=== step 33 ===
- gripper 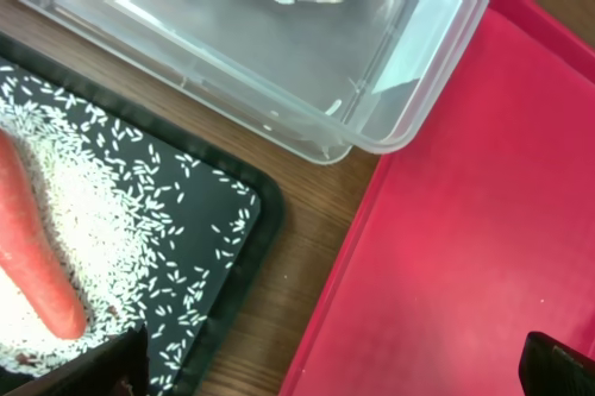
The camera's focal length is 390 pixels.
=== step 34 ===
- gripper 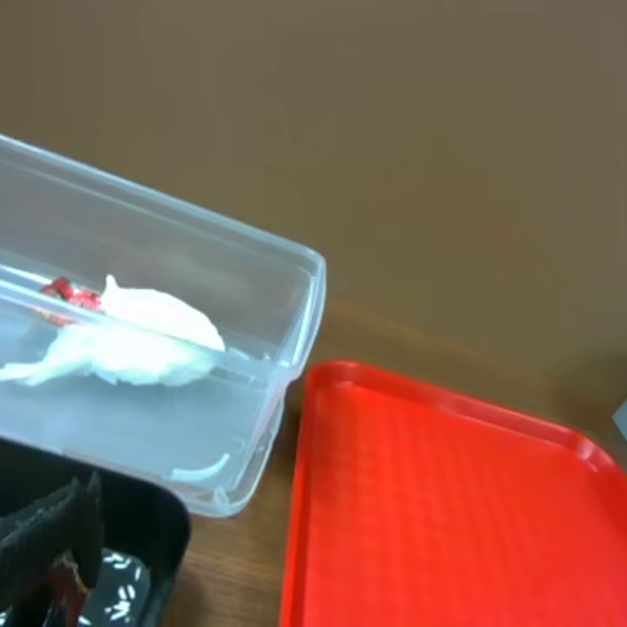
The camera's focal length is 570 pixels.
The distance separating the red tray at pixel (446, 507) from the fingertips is 12.6 inches.
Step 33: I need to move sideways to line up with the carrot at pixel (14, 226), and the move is 6.8 inches left.
